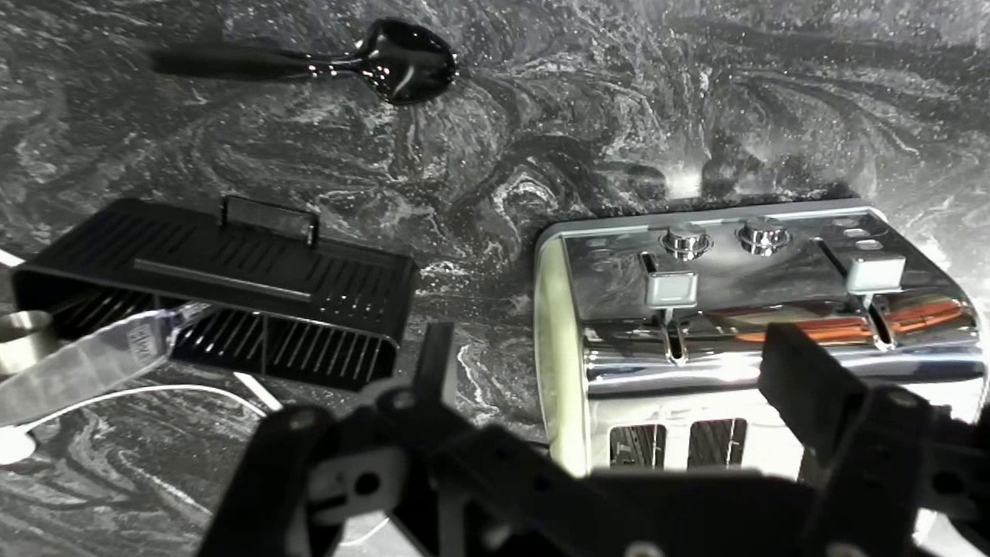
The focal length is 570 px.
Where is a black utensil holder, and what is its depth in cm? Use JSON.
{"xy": [233, 271], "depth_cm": 41.0}
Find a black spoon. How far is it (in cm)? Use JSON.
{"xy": [402, 65], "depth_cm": 37.8}
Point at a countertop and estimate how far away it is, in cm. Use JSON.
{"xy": [479, 186], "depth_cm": 45.6}
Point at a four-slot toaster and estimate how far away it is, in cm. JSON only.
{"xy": [742, 302], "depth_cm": 36.7}
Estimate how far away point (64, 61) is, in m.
0.407
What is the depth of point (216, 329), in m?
0.435
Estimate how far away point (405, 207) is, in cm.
46.4
